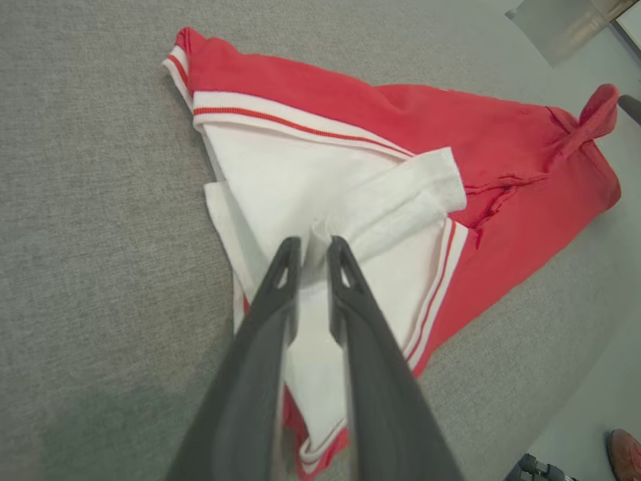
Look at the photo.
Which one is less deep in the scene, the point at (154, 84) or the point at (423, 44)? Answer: point at (154, 84)
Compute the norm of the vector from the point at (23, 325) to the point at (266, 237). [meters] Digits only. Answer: 0.094
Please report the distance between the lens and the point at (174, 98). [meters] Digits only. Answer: 0.164
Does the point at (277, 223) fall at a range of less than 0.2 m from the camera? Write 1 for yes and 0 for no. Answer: 1
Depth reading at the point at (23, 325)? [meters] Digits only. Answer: 0.108
